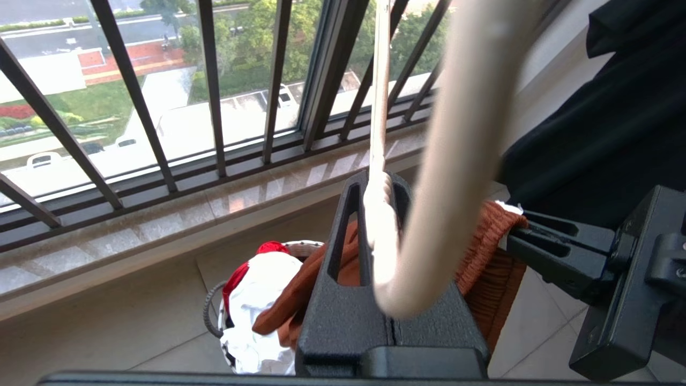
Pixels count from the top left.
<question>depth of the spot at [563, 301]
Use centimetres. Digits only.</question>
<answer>146.2</answer>
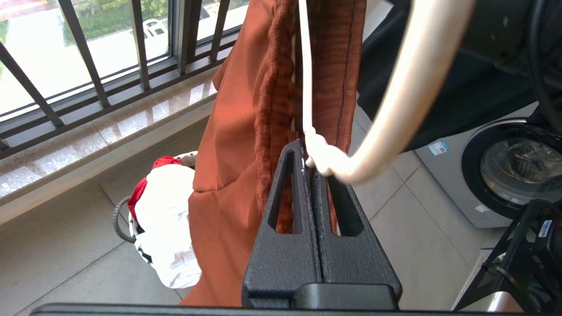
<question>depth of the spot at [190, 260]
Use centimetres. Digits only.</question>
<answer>79.6</answer>
